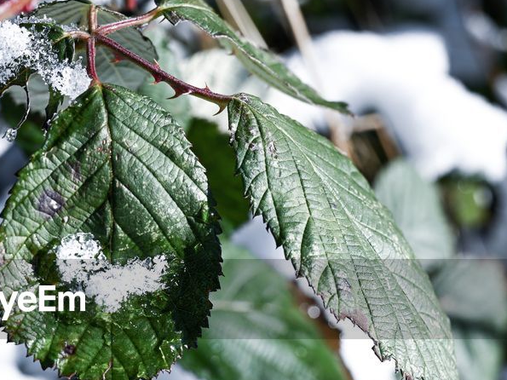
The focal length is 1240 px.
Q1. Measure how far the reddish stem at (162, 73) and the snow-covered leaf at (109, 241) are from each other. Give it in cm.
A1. 3.4 centimetres.

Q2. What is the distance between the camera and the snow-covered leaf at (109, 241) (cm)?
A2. 23.3 centimetres.

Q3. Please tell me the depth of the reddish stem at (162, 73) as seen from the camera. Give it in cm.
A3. 23.7 centimetres.

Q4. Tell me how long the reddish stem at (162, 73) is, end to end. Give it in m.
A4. 0.029 metres.

